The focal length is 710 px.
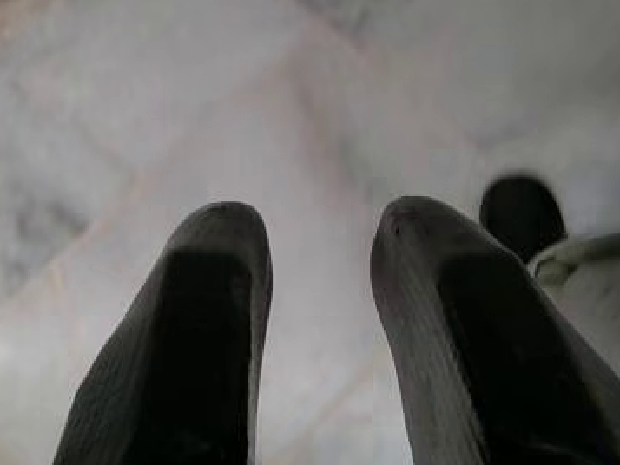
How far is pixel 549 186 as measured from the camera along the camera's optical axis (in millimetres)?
636

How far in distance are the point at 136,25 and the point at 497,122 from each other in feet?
1.152

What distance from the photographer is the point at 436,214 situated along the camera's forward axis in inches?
3.64

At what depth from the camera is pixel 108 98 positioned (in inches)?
26.40

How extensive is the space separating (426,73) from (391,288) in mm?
574

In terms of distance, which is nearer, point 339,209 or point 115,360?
point 115,360

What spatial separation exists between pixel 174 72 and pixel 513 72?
1.025ft

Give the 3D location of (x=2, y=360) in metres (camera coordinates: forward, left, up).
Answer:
(0.710, 0.312, -0.130)

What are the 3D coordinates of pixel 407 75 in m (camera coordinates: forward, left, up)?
(0.639, -0.088, 0.143)

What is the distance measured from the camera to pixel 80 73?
67.2 cm

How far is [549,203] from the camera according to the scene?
2.084 feet

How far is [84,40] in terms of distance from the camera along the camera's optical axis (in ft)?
2.193

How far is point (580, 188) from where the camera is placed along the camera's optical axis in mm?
633

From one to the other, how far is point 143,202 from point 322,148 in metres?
0.181

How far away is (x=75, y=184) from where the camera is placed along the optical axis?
0.682 m

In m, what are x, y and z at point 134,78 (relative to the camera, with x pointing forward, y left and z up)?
(0.666, 0.170, 0.149)

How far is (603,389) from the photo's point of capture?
6.7 centimetres

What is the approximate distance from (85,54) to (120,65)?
0.038 metres

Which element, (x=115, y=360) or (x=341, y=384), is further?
(x=341, y=384)

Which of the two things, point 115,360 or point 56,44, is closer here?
point 115,360
